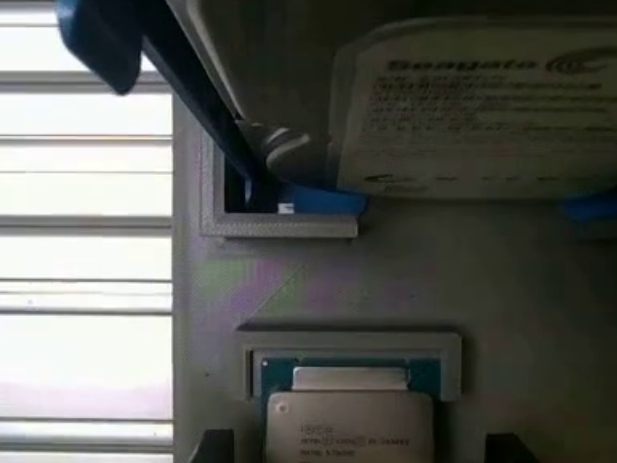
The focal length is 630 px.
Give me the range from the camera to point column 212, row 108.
8.0 cm.

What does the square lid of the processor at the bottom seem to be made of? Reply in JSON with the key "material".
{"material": "metal"}

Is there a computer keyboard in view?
No, there isn't.

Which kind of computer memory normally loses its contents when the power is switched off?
RAM normally loses its contents when the power goes off.

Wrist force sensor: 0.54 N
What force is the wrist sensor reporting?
0.54 N

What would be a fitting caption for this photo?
A Seagate hard drive and a computer processor sit in grey holders beside a bright slatted area.

